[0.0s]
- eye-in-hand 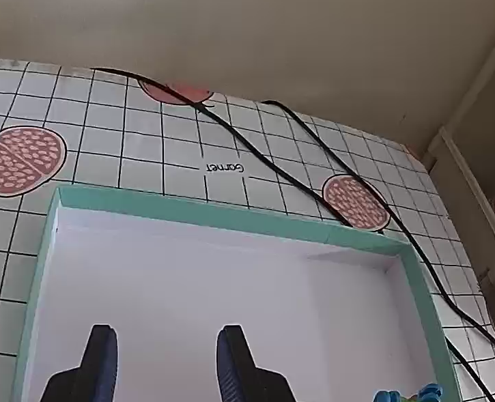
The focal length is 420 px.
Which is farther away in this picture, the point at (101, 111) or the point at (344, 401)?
Probably the point at (101, 111).
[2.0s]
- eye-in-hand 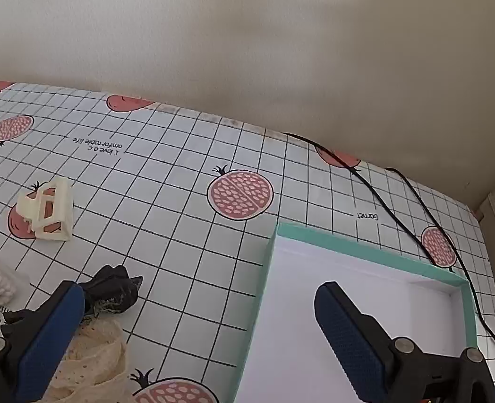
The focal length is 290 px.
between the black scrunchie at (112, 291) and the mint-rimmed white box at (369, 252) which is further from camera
The mint-rimmed white box, by depth.
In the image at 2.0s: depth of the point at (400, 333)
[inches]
Around 8.4 in.
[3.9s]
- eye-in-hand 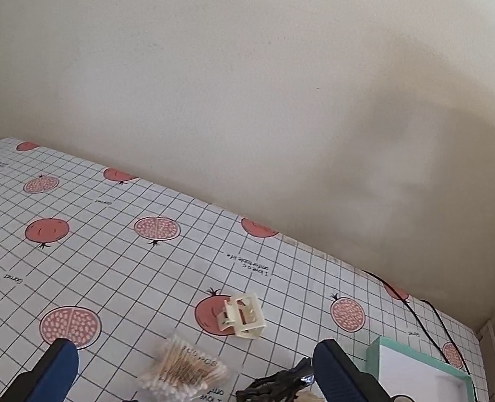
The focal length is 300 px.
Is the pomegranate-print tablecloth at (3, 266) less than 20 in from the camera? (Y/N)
Y.
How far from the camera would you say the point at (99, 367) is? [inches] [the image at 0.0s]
Depth: 3.6 in.
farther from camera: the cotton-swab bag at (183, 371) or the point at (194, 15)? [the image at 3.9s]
The point at (194, 15) is further away.
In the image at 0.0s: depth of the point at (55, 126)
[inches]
Approximately 10.7 in.
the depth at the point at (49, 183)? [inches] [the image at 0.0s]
I'd estimate 9.3 in.
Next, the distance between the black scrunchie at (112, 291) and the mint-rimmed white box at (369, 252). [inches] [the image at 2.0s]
Around 8.3 in, point to point.
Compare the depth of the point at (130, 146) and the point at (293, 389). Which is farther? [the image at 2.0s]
I'd go with the point at (130, 146).
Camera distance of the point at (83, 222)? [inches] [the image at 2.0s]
Close to 8.9 in.
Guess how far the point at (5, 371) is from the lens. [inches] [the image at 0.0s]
Its depth is about 6.1 in.
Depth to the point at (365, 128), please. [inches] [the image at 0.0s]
The camera is 20.3 in from the point at (365, 128).
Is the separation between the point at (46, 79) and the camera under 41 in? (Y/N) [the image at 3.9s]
Y.
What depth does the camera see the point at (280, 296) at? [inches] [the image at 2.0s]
The depth is 8.6 in.
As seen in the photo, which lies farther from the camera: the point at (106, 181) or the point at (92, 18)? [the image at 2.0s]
The farther one is the point at (92, 18).
